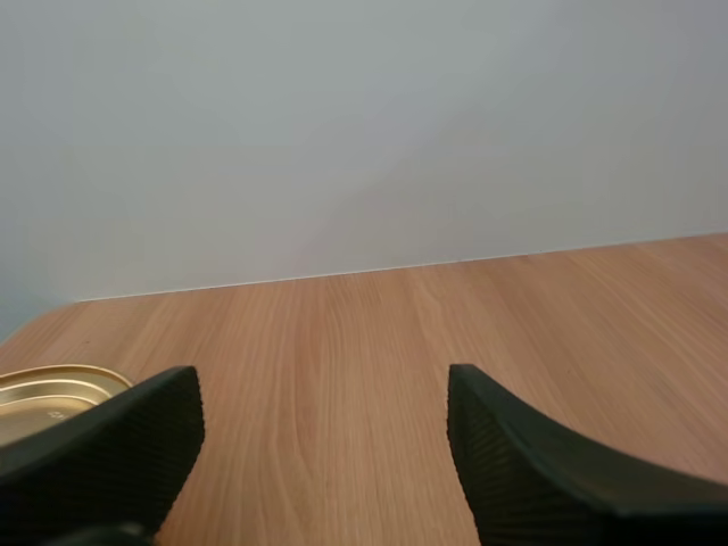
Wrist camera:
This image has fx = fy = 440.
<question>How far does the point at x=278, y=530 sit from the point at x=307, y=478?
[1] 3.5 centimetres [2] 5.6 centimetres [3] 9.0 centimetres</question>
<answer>[1]</answer>
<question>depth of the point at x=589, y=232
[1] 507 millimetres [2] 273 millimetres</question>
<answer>[1]</answer>
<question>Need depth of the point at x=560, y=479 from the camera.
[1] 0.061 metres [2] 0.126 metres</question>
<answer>[1]</answer>
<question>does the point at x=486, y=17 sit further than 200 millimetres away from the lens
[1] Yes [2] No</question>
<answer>[1]</answer>
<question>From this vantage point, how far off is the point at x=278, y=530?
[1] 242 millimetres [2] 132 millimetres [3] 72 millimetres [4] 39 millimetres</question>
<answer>[1]</answer>
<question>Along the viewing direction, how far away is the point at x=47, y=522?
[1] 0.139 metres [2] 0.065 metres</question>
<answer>[2]</answer>
